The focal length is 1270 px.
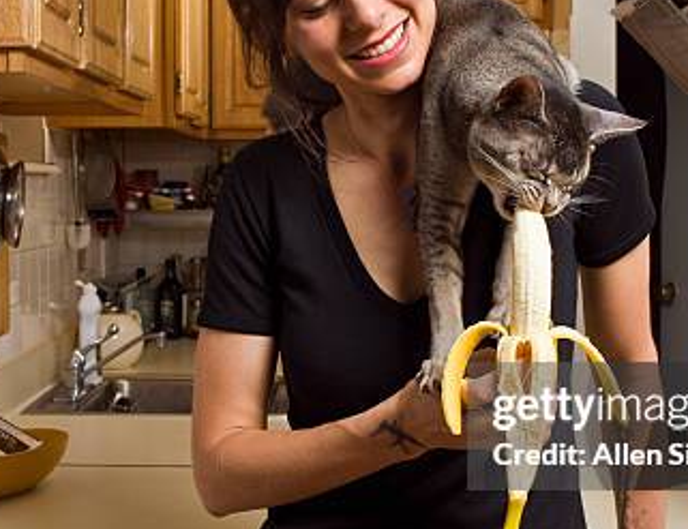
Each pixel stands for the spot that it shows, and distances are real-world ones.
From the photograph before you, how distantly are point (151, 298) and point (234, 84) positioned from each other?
72 cm

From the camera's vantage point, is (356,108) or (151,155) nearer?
(356,108)

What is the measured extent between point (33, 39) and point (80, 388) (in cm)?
141

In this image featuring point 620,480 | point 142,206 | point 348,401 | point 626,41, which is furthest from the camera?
point 142,206

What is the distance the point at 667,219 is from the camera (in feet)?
9.38

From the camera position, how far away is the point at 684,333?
271 centimetres

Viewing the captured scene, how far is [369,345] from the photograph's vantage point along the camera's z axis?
45.2 inches

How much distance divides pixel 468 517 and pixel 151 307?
8.86ft

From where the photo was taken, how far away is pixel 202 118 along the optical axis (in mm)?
3468

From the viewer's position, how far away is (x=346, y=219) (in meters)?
1.16

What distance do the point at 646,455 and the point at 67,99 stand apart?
1.26 meters

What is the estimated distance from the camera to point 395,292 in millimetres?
1137

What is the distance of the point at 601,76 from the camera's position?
255cm

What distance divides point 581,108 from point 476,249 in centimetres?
22

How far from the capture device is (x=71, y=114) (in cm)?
259

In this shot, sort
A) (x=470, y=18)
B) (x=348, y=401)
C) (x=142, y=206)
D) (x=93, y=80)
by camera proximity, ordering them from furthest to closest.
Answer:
1. (x=142, y=206)
2. (x=93, y=80)
3. (x=348, y=401)
4. (x=470, y=18)

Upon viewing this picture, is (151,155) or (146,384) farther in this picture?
(151,155)

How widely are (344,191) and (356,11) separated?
23 cm

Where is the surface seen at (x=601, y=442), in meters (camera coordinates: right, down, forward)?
(0.30, 0.21, 1.48)

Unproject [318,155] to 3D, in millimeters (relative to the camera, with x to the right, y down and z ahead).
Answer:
(-24, -102, 1183)

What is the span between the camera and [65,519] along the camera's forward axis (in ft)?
6.04

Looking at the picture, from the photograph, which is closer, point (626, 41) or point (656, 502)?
point (656, 502)

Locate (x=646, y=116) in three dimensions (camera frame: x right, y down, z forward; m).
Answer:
(0.67, -0.33, 2.79)
